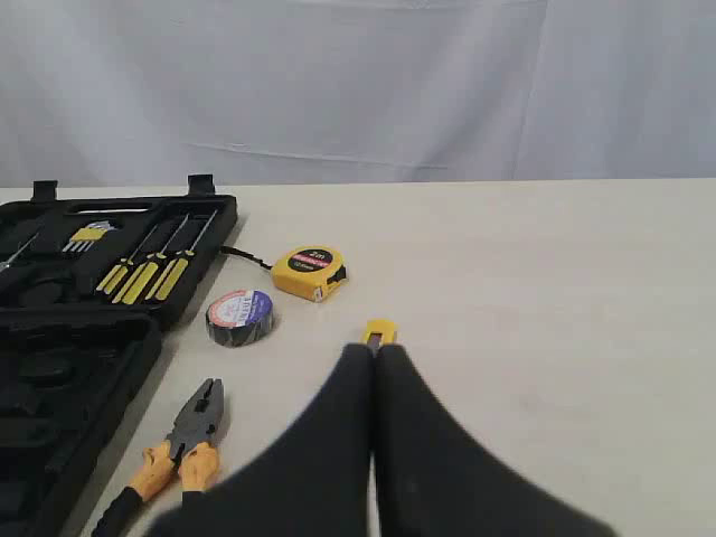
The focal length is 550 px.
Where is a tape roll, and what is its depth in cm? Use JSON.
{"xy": [239, 318], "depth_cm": 43.2}
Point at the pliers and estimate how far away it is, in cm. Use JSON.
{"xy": [187, 452], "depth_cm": 32.7}
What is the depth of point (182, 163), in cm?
111.0
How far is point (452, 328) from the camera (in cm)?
43.8
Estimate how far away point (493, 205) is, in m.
0.626
